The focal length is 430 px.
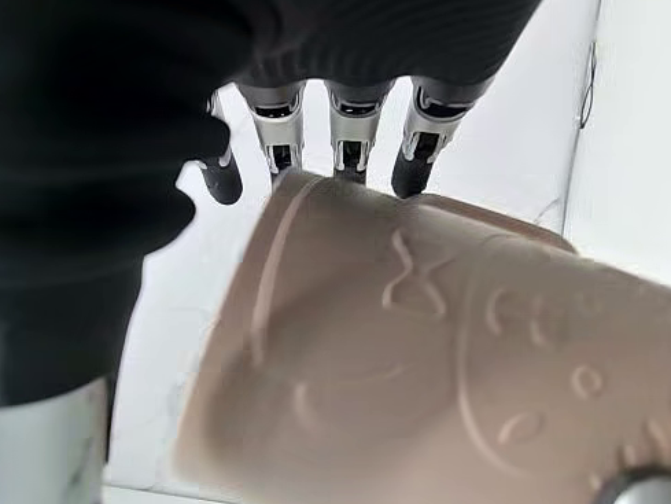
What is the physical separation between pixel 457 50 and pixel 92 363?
8.1 centimetres

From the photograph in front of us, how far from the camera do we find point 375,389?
84 millimetres

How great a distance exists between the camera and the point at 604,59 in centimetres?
63.6

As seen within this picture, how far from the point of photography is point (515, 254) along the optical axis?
10.6 centimetres

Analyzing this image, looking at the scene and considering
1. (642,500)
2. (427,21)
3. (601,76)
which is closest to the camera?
(427,21)

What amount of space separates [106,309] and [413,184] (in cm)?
12.1

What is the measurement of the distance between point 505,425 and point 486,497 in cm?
1.3

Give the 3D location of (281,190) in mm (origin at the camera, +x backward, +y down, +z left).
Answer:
(-107, -15, 13)

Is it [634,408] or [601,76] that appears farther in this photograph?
[601,76]

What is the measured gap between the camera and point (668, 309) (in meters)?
0.10

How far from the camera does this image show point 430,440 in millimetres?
83

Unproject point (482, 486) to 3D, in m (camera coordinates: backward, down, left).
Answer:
(-0.079, 0.042, -0.026)

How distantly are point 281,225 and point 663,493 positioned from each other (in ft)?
0.33

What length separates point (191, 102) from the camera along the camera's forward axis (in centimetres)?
5.7

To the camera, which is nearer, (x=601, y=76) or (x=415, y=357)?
(x=415, y=357)

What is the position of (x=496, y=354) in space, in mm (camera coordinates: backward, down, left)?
(-89, 21, -32)

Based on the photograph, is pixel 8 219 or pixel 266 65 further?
pixel 266 65

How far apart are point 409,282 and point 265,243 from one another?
0.107 ft

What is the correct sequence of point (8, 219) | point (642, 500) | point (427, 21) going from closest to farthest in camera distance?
point (8, 219), point (427, 21), point (642, 500)

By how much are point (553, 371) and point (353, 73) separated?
0.233ft

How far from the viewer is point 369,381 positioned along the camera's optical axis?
0.08 meters

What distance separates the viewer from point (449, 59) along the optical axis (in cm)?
8.4

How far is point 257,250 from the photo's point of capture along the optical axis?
3.69 inches
